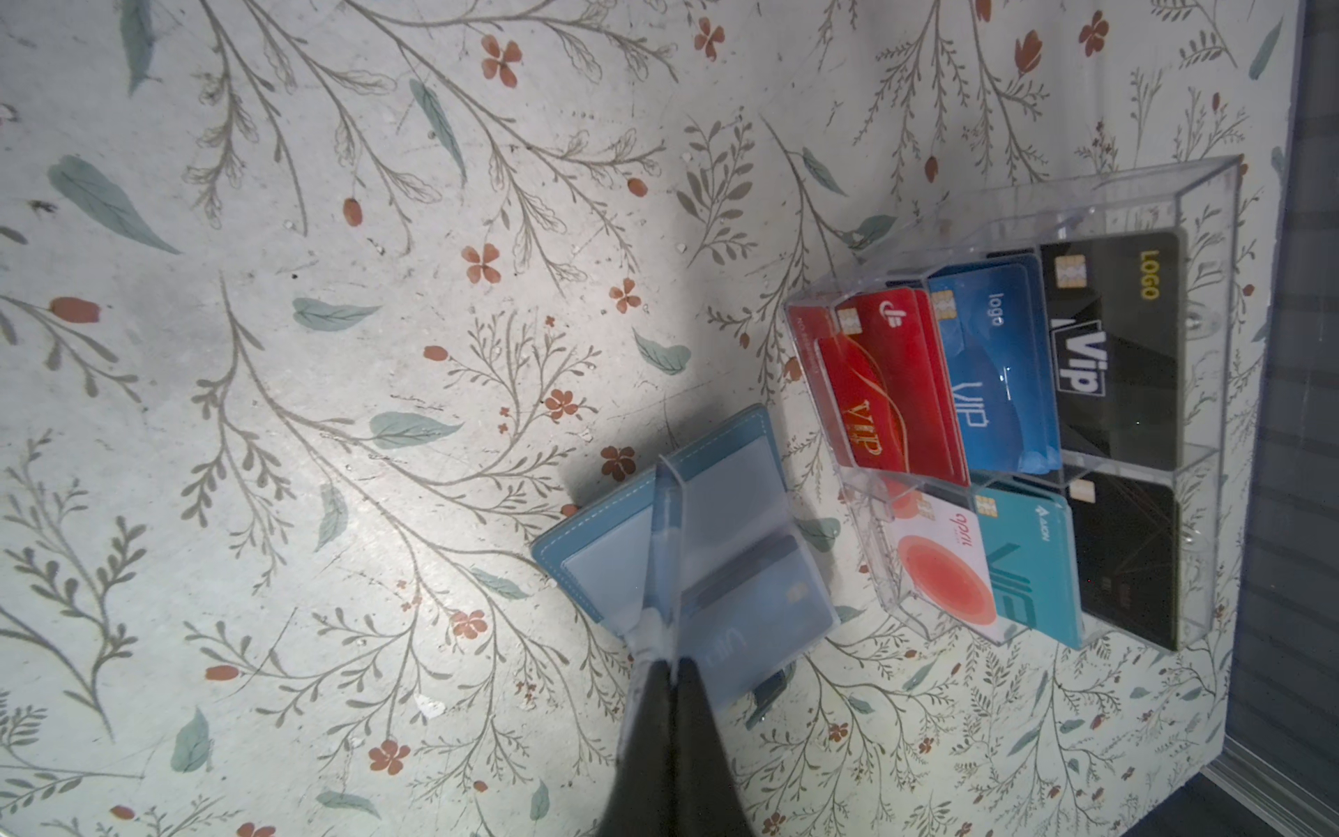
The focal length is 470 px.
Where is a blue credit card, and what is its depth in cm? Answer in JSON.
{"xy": [987, 298], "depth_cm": 16.9}
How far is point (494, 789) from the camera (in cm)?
24.3
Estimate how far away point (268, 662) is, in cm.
19.2
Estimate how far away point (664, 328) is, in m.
0.20
